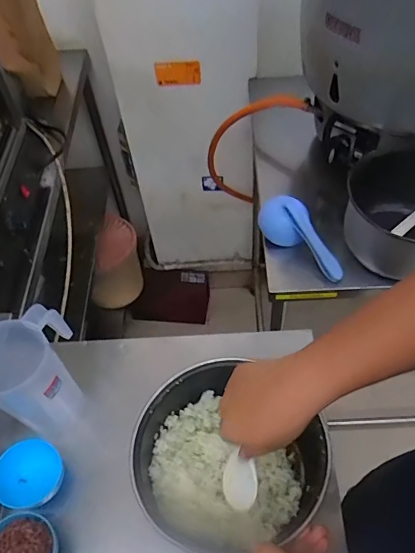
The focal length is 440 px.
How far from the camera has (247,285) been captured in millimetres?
1890

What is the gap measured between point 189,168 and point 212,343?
0.903 metres

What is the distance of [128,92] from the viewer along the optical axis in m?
1.328

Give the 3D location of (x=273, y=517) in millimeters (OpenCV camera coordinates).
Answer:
(84, 310, 506)

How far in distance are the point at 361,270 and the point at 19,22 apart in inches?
37.23

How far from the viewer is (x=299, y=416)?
0.379 m

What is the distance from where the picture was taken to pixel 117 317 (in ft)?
5.864

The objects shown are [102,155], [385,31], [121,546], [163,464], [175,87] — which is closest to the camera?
[163,464]

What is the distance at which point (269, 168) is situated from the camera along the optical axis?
1.119 metres

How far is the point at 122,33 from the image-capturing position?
123.8cm

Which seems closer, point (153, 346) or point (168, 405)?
point (168, 405)

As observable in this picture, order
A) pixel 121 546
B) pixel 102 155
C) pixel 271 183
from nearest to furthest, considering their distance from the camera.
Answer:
1. pixel 121 546
2. pixel 271 183
3. pixel 102 155

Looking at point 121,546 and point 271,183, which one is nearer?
point 121,546

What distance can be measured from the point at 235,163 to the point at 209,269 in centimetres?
53.7

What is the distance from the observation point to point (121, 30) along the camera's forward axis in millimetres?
1233

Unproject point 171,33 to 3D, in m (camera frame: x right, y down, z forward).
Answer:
(-0.085, -0.574, 1.221)

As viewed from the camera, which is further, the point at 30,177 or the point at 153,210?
the point at 153,210

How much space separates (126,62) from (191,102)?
19.0cm

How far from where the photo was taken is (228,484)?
493 millimetres

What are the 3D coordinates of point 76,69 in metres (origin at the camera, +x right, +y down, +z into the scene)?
(-0.372, -0.565, 1.415)

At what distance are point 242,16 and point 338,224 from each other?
0.549 metres

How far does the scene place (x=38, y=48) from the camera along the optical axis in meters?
1.218

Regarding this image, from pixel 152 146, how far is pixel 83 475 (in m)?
1.054
